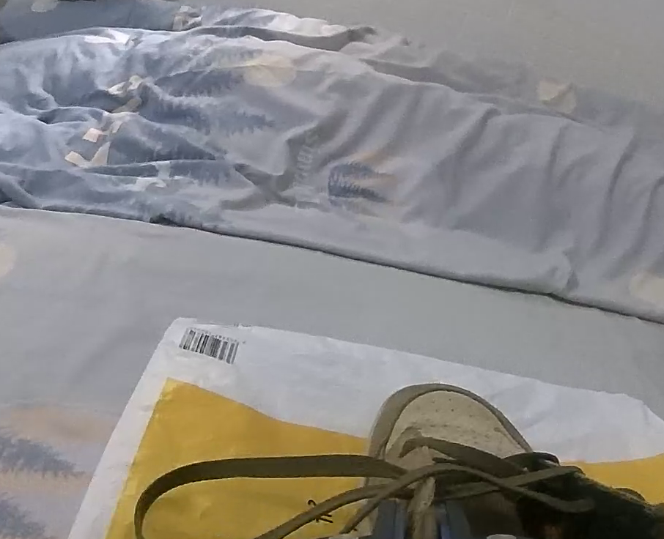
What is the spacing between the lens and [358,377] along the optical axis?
1.084 feet

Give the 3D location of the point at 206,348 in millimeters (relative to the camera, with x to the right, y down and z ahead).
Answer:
(-74, 44, 316)

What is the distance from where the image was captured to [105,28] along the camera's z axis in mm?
1027

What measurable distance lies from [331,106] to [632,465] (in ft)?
2.177

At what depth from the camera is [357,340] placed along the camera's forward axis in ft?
1.358

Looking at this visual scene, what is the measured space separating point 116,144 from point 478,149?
0.534 metres

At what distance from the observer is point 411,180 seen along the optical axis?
0.774 metres

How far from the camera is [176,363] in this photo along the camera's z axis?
29.6 cm

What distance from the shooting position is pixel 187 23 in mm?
1101

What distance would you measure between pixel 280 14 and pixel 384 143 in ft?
1.807

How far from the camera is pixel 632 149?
2.914 feet

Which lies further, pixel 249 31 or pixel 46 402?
pixel 249 31

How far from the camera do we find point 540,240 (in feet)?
2.508

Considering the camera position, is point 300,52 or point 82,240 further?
point 300,52

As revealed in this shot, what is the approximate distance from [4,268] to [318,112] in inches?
20.24

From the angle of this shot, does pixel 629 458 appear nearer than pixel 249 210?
Yes

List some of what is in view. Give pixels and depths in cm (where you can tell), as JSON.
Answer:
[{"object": "yellow-and-white mailer bag", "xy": [255, 426], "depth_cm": 27.2}, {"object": "shoe", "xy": [460, 433]}, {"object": "bed sheet", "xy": [20, 309], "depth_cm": 35.6}]

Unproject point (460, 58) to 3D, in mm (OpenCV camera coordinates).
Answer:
(257, -467, 1105)
